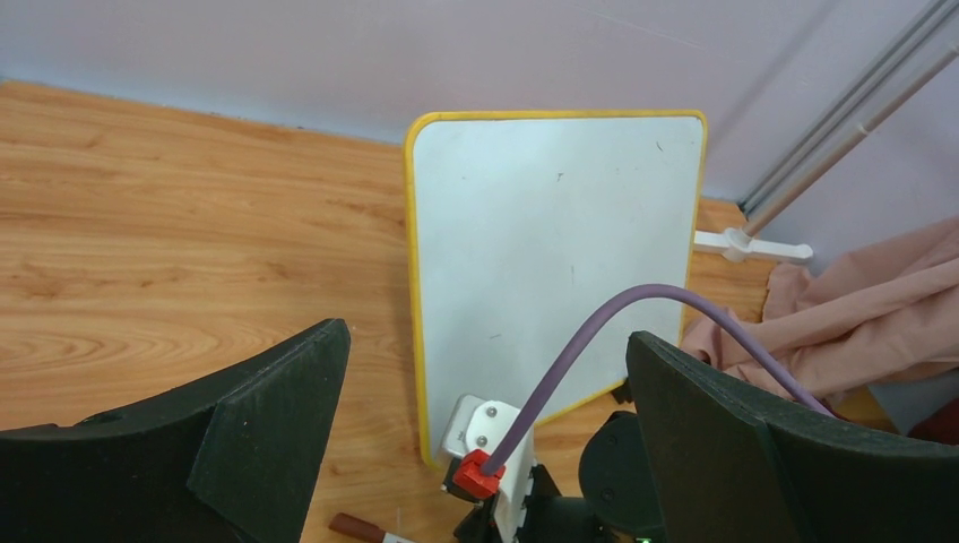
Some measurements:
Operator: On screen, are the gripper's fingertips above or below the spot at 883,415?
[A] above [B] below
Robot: A
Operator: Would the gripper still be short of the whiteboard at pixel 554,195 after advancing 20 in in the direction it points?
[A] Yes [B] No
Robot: B
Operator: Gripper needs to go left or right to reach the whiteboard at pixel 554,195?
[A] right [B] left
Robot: A
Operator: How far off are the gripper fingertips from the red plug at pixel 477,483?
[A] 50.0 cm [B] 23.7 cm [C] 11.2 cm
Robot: C
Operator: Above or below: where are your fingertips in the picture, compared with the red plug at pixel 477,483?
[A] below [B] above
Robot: B
